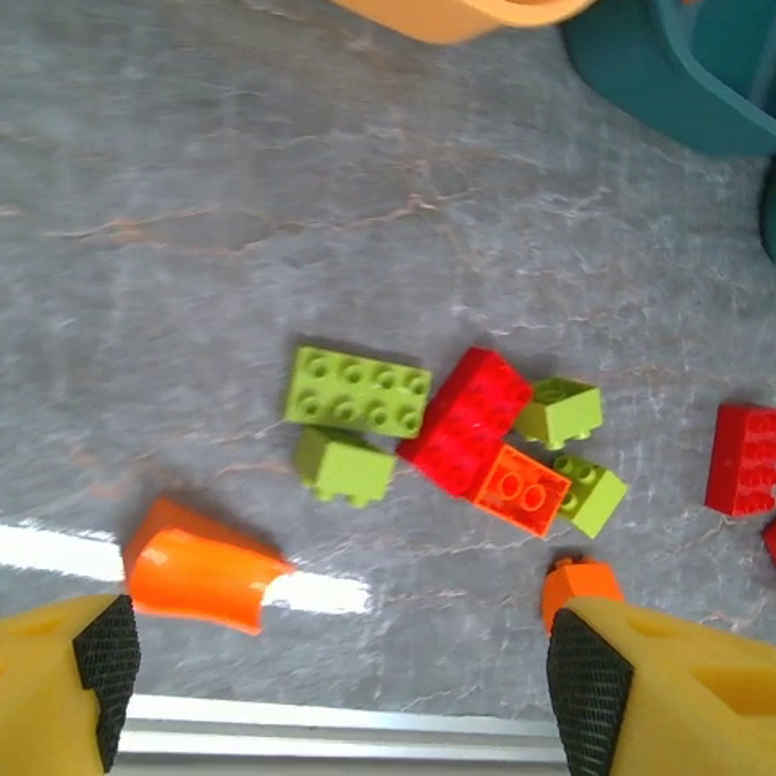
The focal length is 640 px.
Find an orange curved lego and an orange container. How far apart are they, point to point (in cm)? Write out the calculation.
Orange curved lego: pixel (193, 569), depth ≈ 24.3 cm
Orange container: pixel (456, 25), depth ≈ 23.1 cm
Difference across the image ≈ 22.5 cm
Depth difference = 24.3 - 23.1 = 1.2 cm
Straight-line distance = √(difference across the image² + depth difference²) = √(22.5² + 1.2²) = 22.5 cm
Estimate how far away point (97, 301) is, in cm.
23.8
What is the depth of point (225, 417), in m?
0.27
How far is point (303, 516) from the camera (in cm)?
28.6
